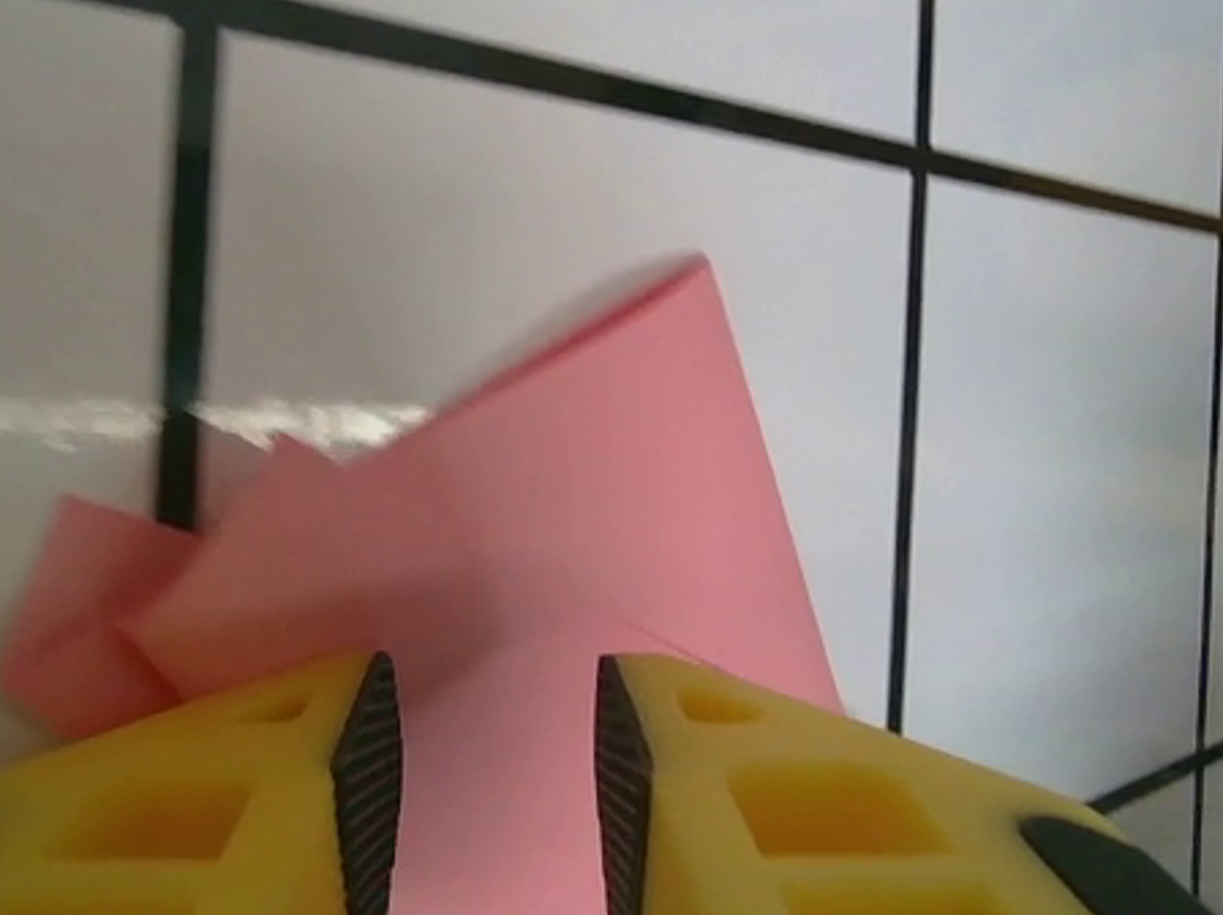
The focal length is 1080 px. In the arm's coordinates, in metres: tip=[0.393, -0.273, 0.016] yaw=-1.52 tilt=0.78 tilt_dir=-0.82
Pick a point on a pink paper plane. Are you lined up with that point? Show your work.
Pink paper plane: at (510, 494)
Going straight down, the gripper lands at: (440, 676)
Gap right in the image ≈ 0.008 m
Gap up in the image ≈ 0.017 m
Image right, in the arm's axes = (cos(yaw), sin(yaw)) = (cos(-1.52), sin(-1.52)) = (0.051, -0.999)
Image up, in the arm's axes = (-sin(yaw), cos(yaw)) = (0.999, 0.051)
Move = gap right · image right + gap up · image up = 0.008 · (0.051, -0.999) + 0.017 · (0.999, 0.051) = (0.017, -0.007) m
Goal = tip + move = (0.393, -0.273) + (0.017, -0.007) = (0.410, -0.280) m
Length of the move = √(0.017² + (-0.007)²) = 0.018 m
Lined up (within 0.02 m)? 0.018 < 0.02, so yes
